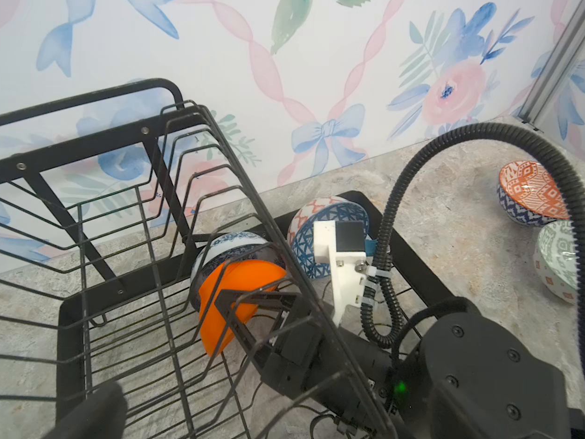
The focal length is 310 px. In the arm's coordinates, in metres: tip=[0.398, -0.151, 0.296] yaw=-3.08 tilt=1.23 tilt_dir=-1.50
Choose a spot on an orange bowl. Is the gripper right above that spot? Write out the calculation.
Orange bowl: at (248, 274)
Where the gripper would land: below the image
Error right in the image ≈ -0.034 m
Error up in the image ≈ 0.155 m
Image right, in the arm's axes = (cos(yaw), sin(yaw)) = (cos(-3.08), sin(-3.08)) = (-0.998, -0.062)
Image up, in the arm's axes = (-sin(yaw), cos(yaw)) = (0.062, -0.998)
Move = error right * image right + error up * image up = -0.034 * (-0.998, -0.062) + 0.155 * (0.062, -0.998) = (0.044, -0.153) m
Goal = tip + move = (0.398, -0.151) + (0.044, -0.153) = (0.442, -0.304) m
Distance to move = sqrt(0.044^2 + (-0.153)^2) = 0.159 m
Lined up (within 0.02 m)? 0.159 >= 0.02, so no
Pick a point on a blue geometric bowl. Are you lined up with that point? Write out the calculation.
Blue geometric bowl: at (345, 210)
Where the gripper would land: below the image
Error right in the image ≈ 0.083 m
Error up in the image ≈ 0.253 m
Image right, in the arm's axes = (cos(yaw), sin(yaw)) = (cos(-3.08), sin(-3.08)) = (-0.998, -0.062)
Image up, in the arm's axes = (-sin(yaw), cos(yaw)) = (0.062, -0.998)
Move = error right * image right + error up * image up = 0.083 * (-0.998, -0.062) + 0.253 * (0.062, -0.998) = (-0.067, -0.258) m
Goal = tip + move = (0.398, -0.151) + (-0.067, -0.258) = (0.331, -0.409) m
Distance to move = sqrt((-0.067)^2 + (-0.258)^2) = 0.267 m
Lined up (within 0.02 m)? 0.267 >= 0.02, so no
